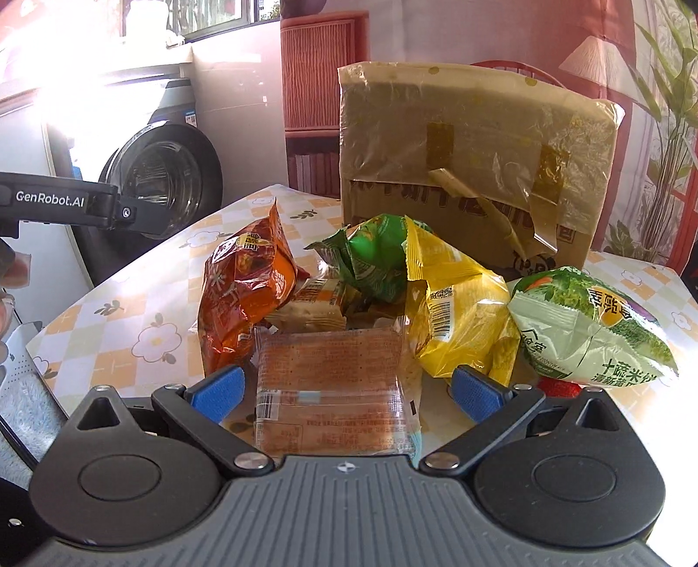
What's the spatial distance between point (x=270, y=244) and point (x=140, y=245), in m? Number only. 0.835
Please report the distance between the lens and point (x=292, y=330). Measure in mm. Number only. 229
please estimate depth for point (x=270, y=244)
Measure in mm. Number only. 225
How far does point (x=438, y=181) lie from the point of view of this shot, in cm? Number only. 28.2
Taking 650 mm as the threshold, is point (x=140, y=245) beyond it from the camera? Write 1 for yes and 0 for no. 1
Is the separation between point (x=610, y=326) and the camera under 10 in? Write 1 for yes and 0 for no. 1
